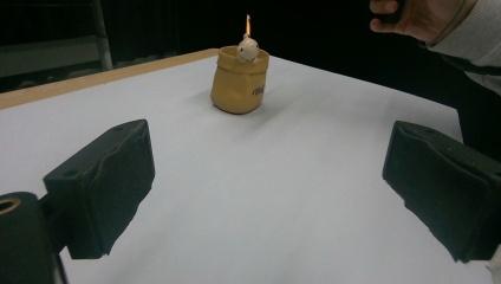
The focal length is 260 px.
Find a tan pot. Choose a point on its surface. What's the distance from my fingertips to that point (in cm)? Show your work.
Where the fingertips would meet: at (273, 146), depth ≈ 11.2 cm
Tan pot: at (236, 94), depth ≈ 35.4 cm
Ahead = object depth - fingertip depth = 35.4 - 11.2 = 24.2 cm
Right of the fingertips ≈ -2.9 cm
Down from the fingertips ≈ -6.8 cm
Distance = √(ahead² + right² + down²) = √(24.2² + (-2.9)² + (-6.8)²) = 25.3 cm
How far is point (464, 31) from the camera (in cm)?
31.2
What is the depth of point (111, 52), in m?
2.24
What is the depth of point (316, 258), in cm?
19.4
